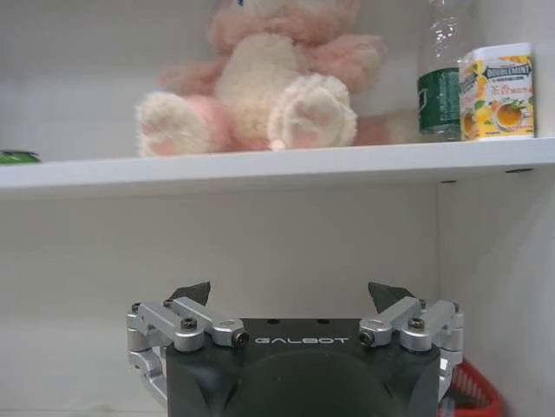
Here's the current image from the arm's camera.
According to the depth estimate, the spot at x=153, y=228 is 51 cm from the camera.
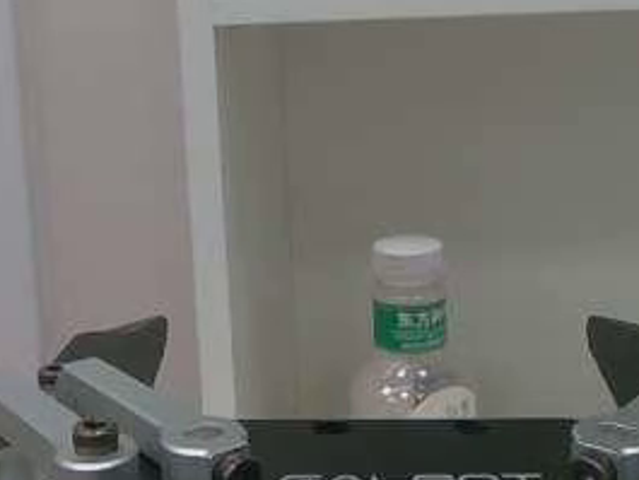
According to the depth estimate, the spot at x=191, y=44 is 47 cm from the camera.
